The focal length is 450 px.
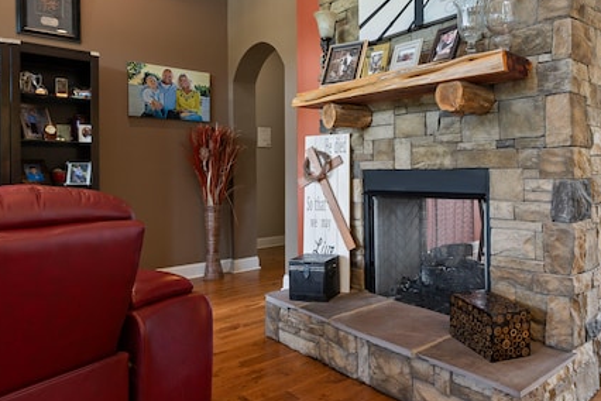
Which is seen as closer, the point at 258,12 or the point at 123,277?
the point at 123,277

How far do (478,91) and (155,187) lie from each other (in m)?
3.23

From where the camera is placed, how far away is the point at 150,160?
13.9 ft

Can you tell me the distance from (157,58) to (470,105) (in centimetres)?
325

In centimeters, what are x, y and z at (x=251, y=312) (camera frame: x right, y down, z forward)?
(-33, 78, 325)

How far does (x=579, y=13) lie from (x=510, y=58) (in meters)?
0.40

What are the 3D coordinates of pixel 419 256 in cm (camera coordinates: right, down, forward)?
(72, 33, 263)

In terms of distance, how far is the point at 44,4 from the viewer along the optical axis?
3.68 m

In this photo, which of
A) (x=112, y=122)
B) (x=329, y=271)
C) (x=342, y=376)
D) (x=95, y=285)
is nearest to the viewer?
(x=95, y=285)

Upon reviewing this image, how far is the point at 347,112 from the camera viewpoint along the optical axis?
8.35 feet

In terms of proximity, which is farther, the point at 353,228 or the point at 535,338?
the point at 353,228

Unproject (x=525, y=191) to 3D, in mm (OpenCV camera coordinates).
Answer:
(974, -39, 1828)

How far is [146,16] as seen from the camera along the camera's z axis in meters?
4.12

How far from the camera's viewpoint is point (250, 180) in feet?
15.3

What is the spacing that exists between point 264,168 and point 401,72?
397 cm

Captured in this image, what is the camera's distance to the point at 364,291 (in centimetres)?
270

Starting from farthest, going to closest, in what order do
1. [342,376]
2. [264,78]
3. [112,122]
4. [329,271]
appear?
1. [264,78]
2. [112,122]
3. [329,271]
4. [342,376]

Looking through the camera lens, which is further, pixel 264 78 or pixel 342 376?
pixel 264 78

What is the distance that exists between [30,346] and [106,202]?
0.38m

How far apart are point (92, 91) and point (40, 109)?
17.0 inches

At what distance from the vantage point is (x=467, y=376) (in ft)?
5.25

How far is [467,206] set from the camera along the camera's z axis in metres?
2.33

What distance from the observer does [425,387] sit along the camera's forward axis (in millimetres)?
1781
